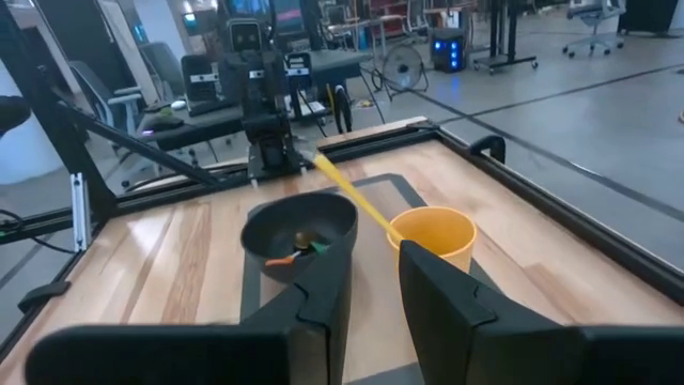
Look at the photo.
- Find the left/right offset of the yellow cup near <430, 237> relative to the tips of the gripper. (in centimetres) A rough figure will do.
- Just about 8 cm right.
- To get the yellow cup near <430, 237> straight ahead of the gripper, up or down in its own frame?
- For pointing at the yellow cup near <430, 237>, the required vertical shift in the gripper frame is down.
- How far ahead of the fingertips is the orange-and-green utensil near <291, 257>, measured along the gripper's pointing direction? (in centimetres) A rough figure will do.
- Still 22 cm.
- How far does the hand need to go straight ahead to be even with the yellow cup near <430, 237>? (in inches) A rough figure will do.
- 9 in ahead.
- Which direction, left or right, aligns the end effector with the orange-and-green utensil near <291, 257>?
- Left, as far as I can tell.
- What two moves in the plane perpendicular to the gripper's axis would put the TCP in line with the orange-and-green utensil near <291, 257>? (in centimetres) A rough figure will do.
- The gripper should go 7 cm left and 13 cm down.
